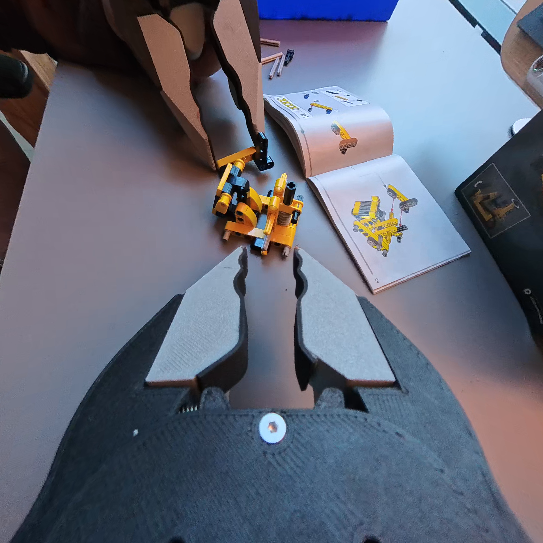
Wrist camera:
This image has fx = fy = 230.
Input: what depth is the surface at [319, 21] at
I need it in cm.
Output: 33.1 cm
Input: The surface at [514, 359] to the surface at [357, 69], how far? I need it in cm.
Output: 35.2 cm
Input: If you stretched a string from the surface at [301, 362] straight to the surface at [319, 21], how long would it be? I need it in cm.
Output: 47.3 cm
Input: Straight-line distance, the surface at [43, 57] to the surface at [360, 191]? I need it in cm.
Output: 113.1 cm
